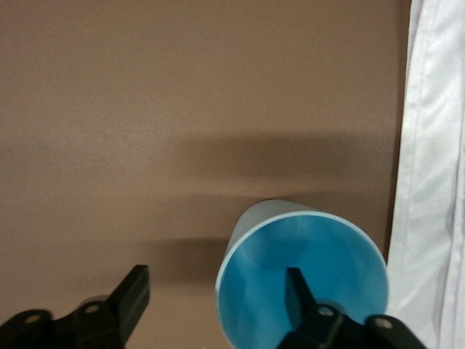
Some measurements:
Prompt: Give the two-axis move, ignoring depth, that centers the gripper on the blue cup at (278, 235). Measure in inches.
Response: 1.7 to the right / 0.6 up

Prompt: Camera distance of the blue cup at (278, 235) (inches)? Just the number.
Response: 8.0

